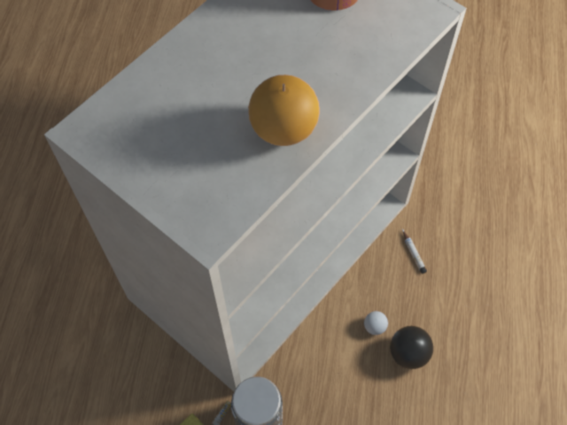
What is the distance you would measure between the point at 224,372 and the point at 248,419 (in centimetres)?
10.4

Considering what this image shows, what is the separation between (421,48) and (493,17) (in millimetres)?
783

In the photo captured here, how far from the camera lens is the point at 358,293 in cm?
131.9

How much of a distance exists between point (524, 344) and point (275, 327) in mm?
424

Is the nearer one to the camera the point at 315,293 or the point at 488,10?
the point at 315,293

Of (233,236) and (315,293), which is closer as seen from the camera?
(233,236)

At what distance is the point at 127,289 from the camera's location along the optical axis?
1.253 m

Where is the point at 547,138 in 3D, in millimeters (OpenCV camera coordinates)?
(518, -145, 1470)

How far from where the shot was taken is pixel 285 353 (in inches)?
49.96

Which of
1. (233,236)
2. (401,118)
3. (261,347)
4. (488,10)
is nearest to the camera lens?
(233,236)

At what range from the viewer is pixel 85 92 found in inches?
60.11

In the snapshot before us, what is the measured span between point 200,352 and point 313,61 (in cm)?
52.2

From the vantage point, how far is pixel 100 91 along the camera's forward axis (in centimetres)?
89.1

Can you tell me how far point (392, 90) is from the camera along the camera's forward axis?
1097 mm

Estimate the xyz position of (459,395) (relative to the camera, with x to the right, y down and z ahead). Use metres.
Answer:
(0.289, 0.301, 1.235)

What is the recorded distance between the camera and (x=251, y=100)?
32.22 inches

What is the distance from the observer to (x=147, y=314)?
1.292 meters
